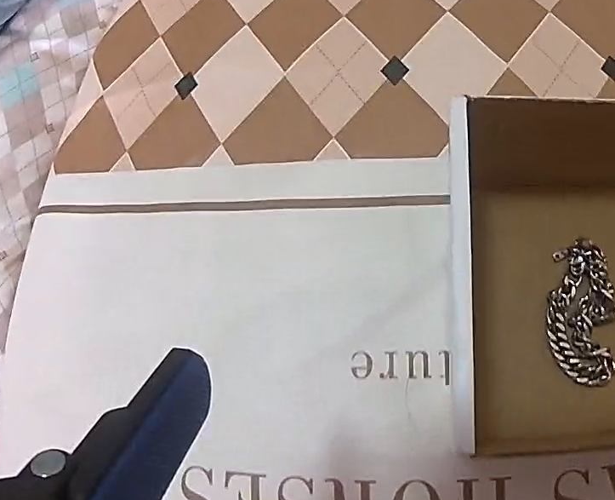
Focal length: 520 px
| estimated 3D distance, the surface at (553, 441) to the surface at (139, 69) | 30.2cm. |
| estimated 3D distance, the surface at (266, 132) to the surface at (337, 410) | 14.2cm. |
| estimated 3D distance, the surface at (583, 416) to the surface at (136, 81) | 30.2cm. |
| depth reading for the surface at (337, 410) | 21.5cm. |
| the surface at (139, 69) camera distance | 30.5cm. |
| the surface at (553, 441) depth from viewpoint | 18.0cm. |
| the surface at (449, 304) vs the surface at (136, 81) nearer camera | The surface at (449, 304). |
| camera range to the surface at (583, 416) | 18.8cm. |
